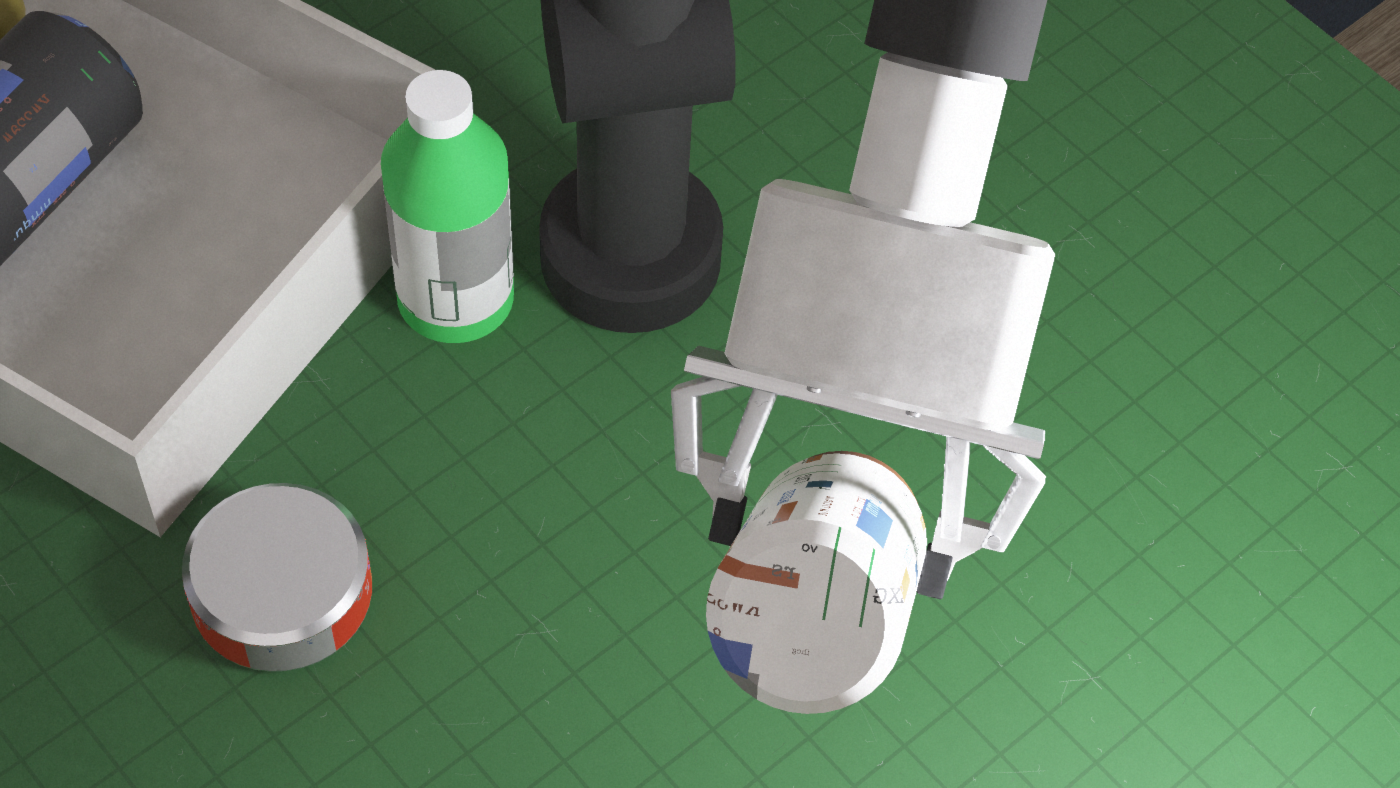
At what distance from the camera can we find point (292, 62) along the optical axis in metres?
1.251

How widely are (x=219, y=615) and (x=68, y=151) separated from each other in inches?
10.52

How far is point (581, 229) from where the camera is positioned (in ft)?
3.880

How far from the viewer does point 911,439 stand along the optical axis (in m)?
1.174

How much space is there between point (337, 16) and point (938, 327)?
0.628m

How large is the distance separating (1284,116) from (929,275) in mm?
588

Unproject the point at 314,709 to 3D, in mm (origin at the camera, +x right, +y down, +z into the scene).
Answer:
(-177, 145, 1084)

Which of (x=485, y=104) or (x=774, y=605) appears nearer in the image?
(x=774, y=605)

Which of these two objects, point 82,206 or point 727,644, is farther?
point 82,206

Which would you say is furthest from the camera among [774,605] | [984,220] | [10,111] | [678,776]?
[984,220]

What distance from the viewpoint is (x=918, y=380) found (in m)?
0.779

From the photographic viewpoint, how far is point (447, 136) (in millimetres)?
1077

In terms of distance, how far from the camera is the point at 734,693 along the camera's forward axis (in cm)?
109.6

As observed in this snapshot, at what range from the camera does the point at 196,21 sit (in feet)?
4.182

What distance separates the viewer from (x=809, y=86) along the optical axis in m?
1.293

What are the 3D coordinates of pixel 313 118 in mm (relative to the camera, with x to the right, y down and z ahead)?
(-207, -148, 1263)

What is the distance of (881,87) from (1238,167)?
21.88 inches
